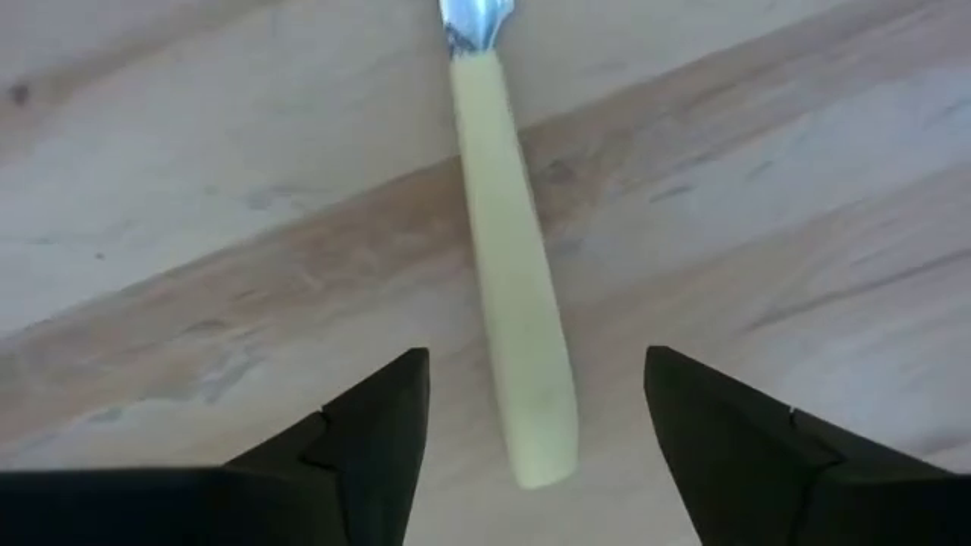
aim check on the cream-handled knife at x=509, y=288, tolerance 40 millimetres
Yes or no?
yes

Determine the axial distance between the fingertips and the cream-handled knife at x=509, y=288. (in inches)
0.3 inches

